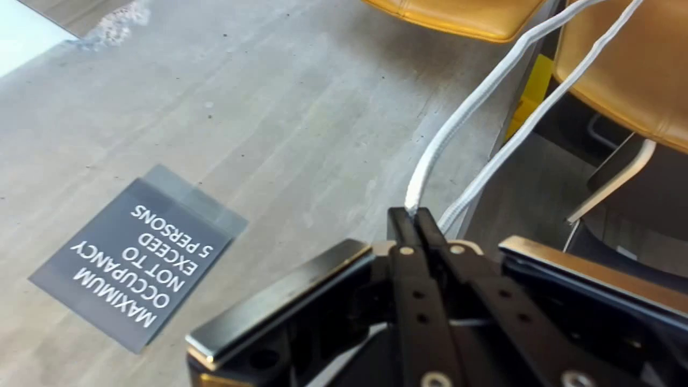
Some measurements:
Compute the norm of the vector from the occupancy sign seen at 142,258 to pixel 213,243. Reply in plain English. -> Straight-line distance, the occupancy sign seen at 142,258 to pixel 213,243: 0.088 meters.
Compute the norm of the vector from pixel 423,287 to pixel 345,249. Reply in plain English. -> Straight-line distance, pixel 423,287 to pixel 345,249: 0.033 meters.
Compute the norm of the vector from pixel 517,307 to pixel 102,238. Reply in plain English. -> Straight-line distance, pixel 517,307 to pixel 102,238: 0.544 meters.
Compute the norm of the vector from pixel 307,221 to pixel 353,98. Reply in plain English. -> Straight-line distance, pixel 307,221 to pixel 353,98: 0.282 meters.
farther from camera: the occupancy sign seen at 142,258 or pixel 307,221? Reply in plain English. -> Between the occupancy sign seen at 142,258 and pixel 307,221, the object deeper in the scene is pixel 307,221.
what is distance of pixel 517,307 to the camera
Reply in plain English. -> Pixel 517,307 appears at a camera distance of 0.092 meters.
